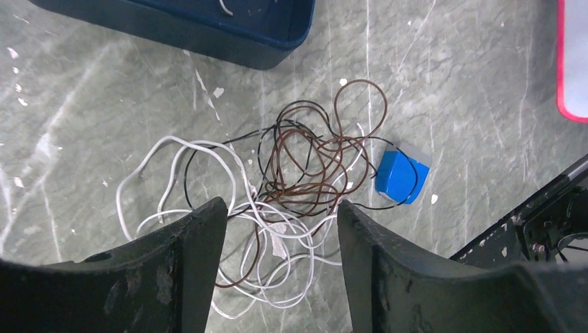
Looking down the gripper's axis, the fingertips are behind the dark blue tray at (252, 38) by 10.0 centimeters.
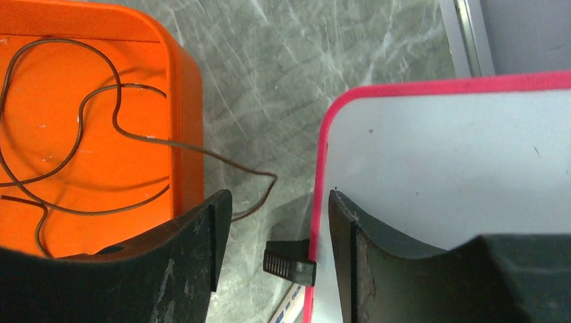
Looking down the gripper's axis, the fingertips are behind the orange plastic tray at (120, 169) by 2.2 centimeters.
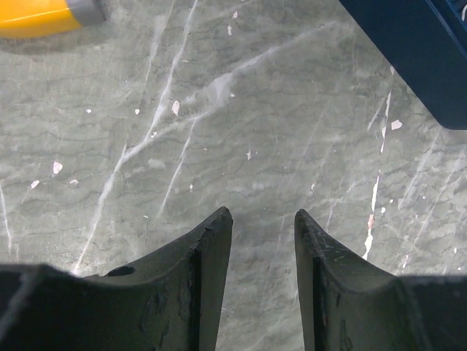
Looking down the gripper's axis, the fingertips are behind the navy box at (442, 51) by 7.9 centimeters.
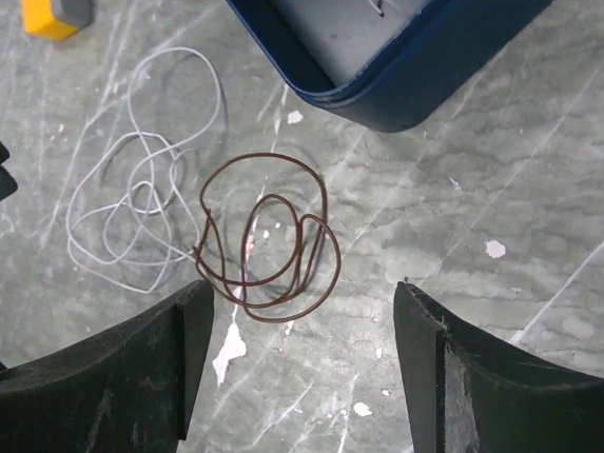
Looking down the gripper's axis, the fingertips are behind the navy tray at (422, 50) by 5.3 centimeters.
